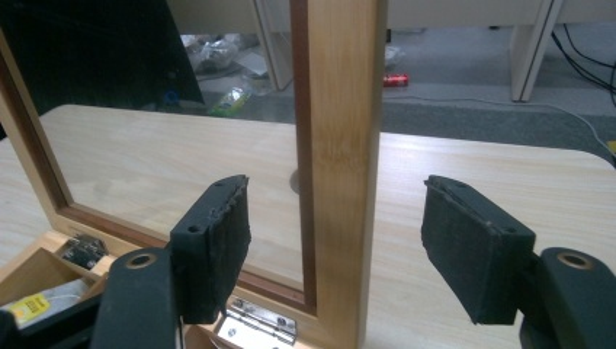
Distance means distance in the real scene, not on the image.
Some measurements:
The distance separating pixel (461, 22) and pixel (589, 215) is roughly 4 ft.
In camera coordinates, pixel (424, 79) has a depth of 5 ft.
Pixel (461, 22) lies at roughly 4 ft from the camera.
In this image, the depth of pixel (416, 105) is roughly 5 ft.
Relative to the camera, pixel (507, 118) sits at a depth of 4 ft.
